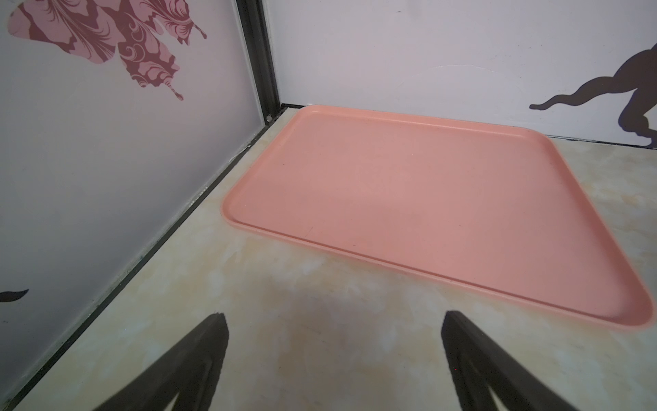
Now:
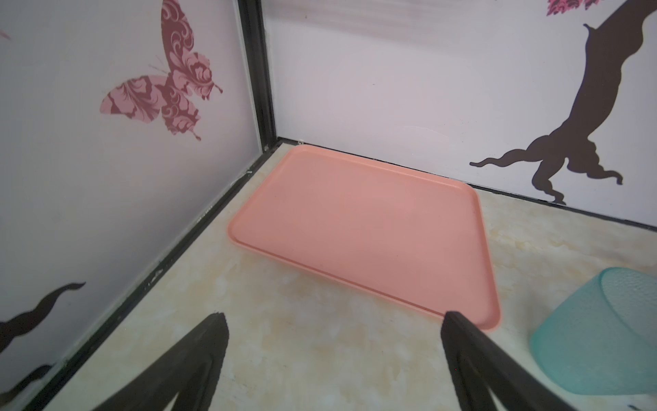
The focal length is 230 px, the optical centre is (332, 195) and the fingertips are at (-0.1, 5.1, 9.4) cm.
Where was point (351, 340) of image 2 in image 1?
[415, 353]
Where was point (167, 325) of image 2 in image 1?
[138, 345]
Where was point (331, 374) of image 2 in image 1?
out of view
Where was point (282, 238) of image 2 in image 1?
[296, 213]
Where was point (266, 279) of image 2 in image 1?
[279, 269]
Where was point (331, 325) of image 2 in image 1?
[380, 331]
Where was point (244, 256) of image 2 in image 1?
[247, 241]
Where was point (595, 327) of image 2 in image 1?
out of view
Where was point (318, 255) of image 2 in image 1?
[347, 232]
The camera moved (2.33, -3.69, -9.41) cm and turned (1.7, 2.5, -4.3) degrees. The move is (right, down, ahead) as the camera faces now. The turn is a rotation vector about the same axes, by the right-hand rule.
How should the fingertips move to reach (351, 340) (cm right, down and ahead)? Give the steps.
Match in image 1: (415, 353)
Lens distortion: small
Without the rotation = (415, 353) rotated by (-1.7, -2.5, 4.3) degrees = (393, 366)
Shift in x = 393 - 351 = 42 px
Pixels from centre = 393 - 332 = 61 px
Depth = (focal length * move right - pixels from centre * move ahead) / shift = (230 * 2.33 - 61 * (-9.41)) / 42 = (535.9 - (-574.01)) / 42 = 1109.91 / 42 = 26.4 cm
Right of the camera: about 2.2 cm
Down from the camera: about 15.6 cm
Offset = (right, down, depth) - fingertips = (2.2, 15.6, 26.4) - (-0.1, 5.1, 9.4) = (2.3, 10.5, 17.0) cm
Would the fingertips close on that exact spot? no
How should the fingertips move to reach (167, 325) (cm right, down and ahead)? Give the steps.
Match in image 1: (138, 345)
Lens distortion: small
Without the rotation = (138, 345) rotated by (-1.7, -2.5, 4.3) degrees = (104, 345)
Shift in x = 104 - 167 = -63 px
Pixels from centre = 104 - 332 = -228 px
Depth = (focal length * move right - pixels from centre * move ahead) / shift = (230 * 2.33 - (-228) * (-9.41)) / (-63) = (535.9 - 2145.48) / (-63) = -1609.58 / (-63) = 25.5 cm
Right of the camera: about -18.3 cm
Down from the camera: about 13.4 cm
Offset = (right, down, depth) - fingertips = (-18.3, 13.4, 25.5) - (-0.1, 5.1, 9.4) = (-18.2, 8.3, 16.1) cm
Would the fingertips close on that exact spot? no
